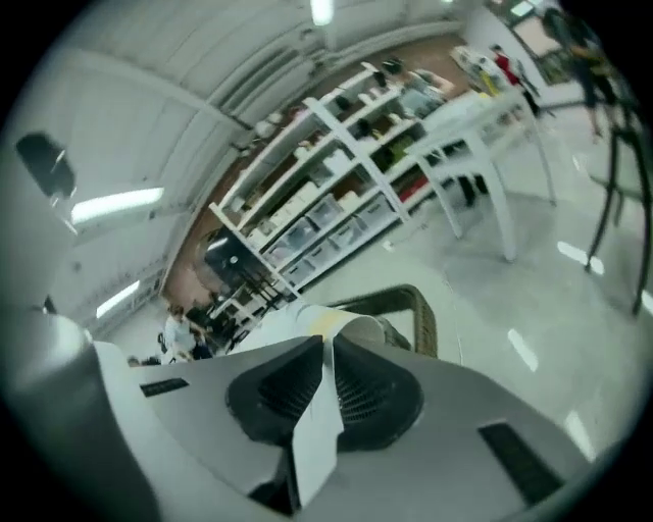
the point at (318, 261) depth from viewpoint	7.2 ft.
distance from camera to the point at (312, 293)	7.2 ft.
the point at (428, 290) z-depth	3.1 ft.
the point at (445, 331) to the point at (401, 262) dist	2.6 ft.
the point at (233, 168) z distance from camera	7.4 ft.
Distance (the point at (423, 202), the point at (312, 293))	6.8 ft.
